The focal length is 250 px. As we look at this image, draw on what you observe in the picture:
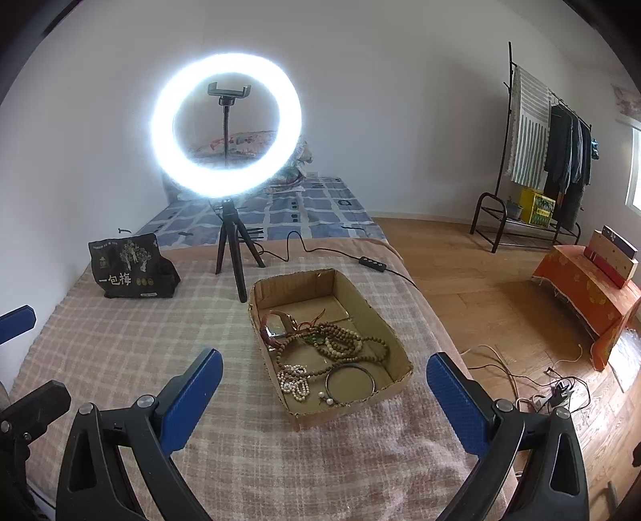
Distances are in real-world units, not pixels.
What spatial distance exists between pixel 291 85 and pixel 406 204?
168.3cm

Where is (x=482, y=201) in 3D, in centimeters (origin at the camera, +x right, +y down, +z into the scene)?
(130.8, -62.5, 162.6)

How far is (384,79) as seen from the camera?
1233mm

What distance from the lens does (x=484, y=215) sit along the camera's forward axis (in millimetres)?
1792

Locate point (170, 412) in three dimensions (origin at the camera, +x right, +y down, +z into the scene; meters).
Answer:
(-0.050, 0.044, 0.062)

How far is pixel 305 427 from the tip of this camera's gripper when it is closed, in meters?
0.193

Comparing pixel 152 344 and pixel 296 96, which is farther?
pixel 152 344

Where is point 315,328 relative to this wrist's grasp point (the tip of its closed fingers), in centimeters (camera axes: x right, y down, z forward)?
(-1.2, 4.6, 27.1)

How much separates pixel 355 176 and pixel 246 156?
882 millimetres

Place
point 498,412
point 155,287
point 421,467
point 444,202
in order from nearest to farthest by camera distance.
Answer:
point 498,412 → point 421,467 → point 155,287 → point 444,202

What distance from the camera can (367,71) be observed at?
47.12 inches

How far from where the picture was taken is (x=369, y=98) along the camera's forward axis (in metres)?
1.323

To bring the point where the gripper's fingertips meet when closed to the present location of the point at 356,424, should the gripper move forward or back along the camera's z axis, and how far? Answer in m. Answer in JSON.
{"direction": "forward", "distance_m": 0.147}

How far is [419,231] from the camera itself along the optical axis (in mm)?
1673

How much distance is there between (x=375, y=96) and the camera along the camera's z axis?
1313mm

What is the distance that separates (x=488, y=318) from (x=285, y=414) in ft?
3.319

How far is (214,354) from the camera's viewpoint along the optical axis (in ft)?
0.335

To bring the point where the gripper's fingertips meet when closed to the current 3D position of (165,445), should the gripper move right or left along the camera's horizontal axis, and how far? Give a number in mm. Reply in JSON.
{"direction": "left", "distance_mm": 51}

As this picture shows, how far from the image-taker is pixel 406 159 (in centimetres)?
159.8

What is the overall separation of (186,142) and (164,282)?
1262 mm

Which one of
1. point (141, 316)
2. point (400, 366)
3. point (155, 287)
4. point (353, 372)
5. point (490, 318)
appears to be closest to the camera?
point (400, 366)

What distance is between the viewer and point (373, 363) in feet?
1.154

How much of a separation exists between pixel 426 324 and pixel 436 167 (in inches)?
66.18

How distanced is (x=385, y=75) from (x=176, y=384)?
6.184 feet

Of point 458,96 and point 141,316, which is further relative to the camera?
point 458,96

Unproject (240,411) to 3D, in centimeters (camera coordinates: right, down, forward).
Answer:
(-10.9, 17.8, 28.4)

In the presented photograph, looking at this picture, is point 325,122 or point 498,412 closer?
point 498,412
